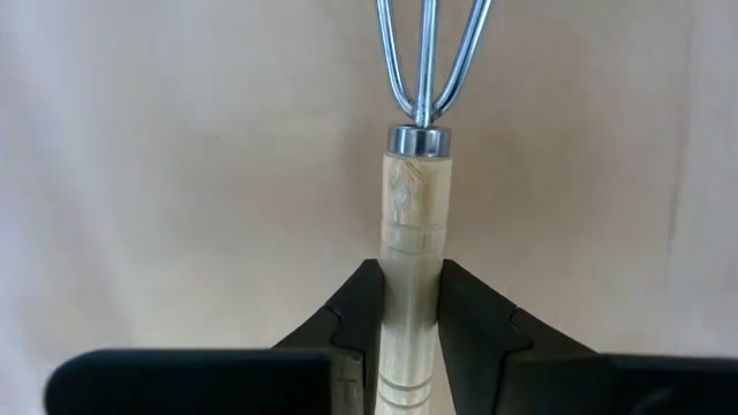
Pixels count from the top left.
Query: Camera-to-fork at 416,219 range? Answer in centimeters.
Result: 9.3 cm
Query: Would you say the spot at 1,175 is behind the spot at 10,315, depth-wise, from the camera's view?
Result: nope
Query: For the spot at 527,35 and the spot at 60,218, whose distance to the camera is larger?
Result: the spot at 60,218
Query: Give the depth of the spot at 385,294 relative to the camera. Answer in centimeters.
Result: 10.1 cm
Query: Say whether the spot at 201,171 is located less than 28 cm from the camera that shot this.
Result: yep
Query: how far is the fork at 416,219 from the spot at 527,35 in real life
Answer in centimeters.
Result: 5.6 cm
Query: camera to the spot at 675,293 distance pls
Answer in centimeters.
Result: 11.8 cm
